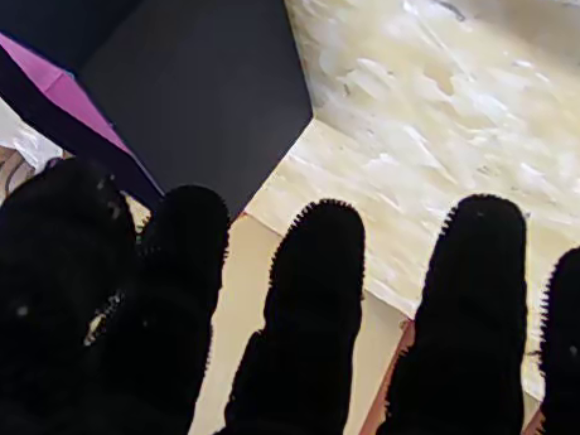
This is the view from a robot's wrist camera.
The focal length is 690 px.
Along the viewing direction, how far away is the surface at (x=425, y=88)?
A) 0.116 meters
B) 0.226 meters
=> B
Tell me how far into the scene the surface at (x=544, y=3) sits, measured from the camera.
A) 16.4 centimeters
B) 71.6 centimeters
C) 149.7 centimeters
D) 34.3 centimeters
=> A
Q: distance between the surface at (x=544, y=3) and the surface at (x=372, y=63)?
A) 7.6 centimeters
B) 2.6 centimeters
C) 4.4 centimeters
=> A
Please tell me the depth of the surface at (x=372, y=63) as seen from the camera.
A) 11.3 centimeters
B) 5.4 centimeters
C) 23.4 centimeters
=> C
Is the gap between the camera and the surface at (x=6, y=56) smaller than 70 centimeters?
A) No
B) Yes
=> B
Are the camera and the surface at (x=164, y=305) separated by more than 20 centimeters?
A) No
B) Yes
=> A
